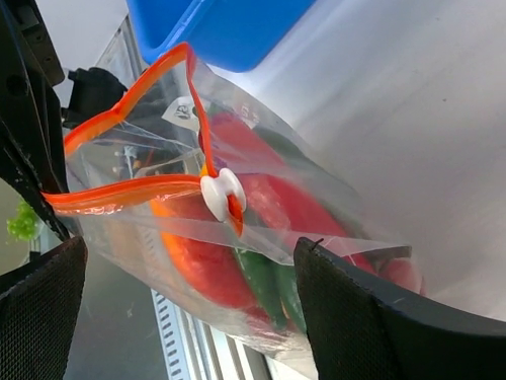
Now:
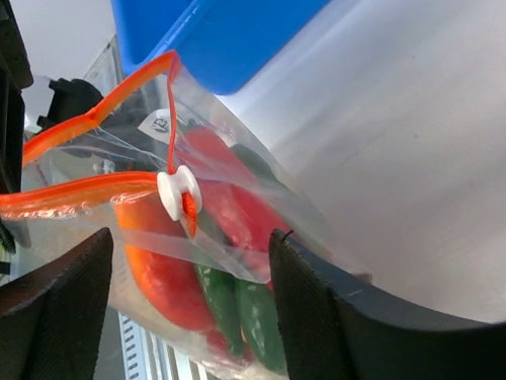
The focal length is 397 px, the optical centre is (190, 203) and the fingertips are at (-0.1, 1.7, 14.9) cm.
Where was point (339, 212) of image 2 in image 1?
[370, 180]
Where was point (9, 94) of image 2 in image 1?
[46, 95]
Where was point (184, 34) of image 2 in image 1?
[195, 23]
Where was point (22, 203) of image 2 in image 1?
[74, 201]
